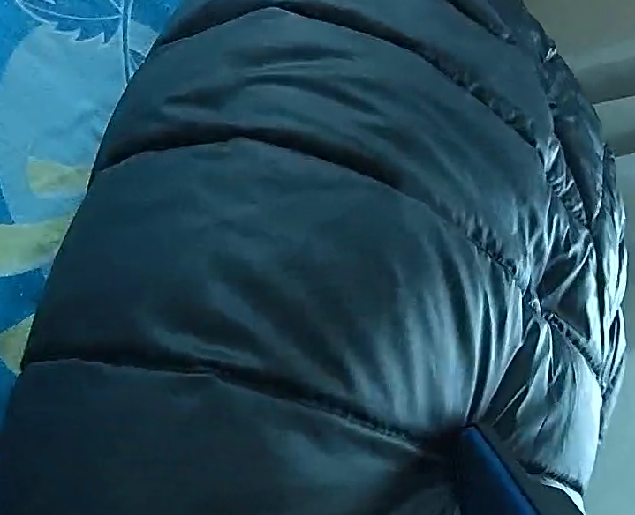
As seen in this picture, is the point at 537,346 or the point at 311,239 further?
the point at 537,346

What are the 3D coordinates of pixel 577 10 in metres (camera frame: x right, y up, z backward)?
(0.682, 0.631, -1.165)

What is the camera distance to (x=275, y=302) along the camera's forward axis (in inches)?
3.31

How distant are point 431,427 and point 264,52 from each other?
0.08 m

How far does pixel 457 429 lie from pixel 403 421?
1.8 centimetres

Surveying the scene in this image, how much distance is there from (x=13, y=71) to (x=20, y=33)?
1.2 cm

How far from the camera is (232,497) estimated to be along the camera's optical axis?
2.82 inches

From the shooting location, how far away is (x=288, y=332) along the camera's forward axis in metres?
0.08

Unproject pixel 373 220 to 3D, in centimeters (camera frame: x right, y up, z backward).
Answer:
(1.0, 0.7, -9.4)

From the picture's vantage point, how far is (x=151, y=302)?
3.29 inches

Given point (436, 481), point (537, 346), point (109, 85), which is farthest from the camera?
point (109, 85)

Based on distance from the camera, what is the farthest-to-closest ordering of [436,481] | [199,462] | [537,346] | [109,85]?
[109,85]
[537,346]
[436,481]
[199,462]

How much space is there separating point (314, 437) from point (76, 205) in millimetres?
83

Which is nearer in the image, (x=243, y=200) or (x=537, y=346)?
(x=243, y=200)

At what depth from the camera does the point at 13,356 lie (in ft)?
0.33

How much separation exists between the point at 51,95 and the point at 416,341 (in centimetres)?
10.4

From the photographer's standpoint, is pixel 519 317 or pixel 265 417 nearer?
pixel 265 417

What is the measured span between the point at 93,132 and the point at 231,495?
0.10 meters

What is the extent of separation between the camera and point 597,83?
89.0cm

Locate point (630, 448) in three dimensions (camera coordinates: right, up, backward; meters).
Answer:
(0.475, -0.271, -0.670)

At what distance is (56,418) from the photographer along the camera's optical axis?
3.05 inches

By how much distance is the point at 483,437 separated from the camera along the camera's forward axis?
99 mm

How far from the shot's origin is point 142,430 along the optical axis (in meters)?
0.07
